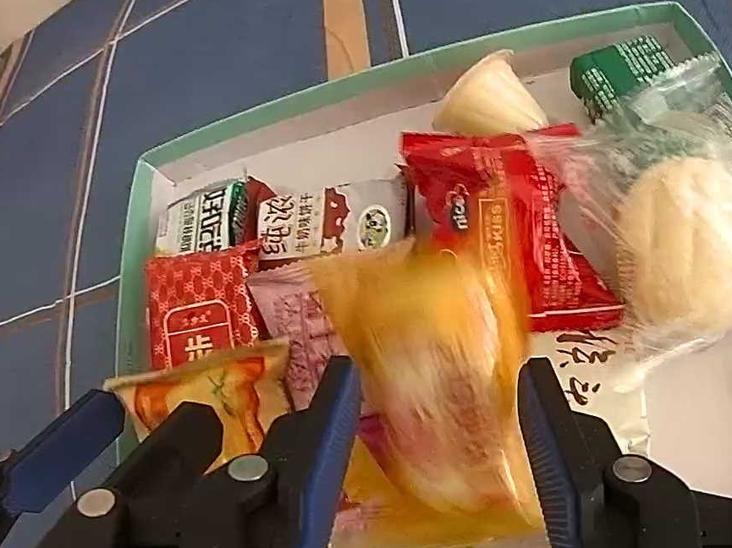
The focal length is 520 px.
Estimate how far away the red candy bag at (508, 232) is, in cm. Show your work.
Real size ≈ 7.5 cm
Opposite edges: (462, 137), (555, 329)
Size in pixels = √((555 − 462)² + (329 − 137)²) = 213 px
Distance from the camera = focal length × real size / size in pixels = 520 × 7.5 / 213 = 18.3 cm
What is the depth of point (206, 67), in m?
0.312
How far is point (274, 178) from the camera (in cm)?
25.7
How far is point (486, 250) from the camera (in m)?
0.157
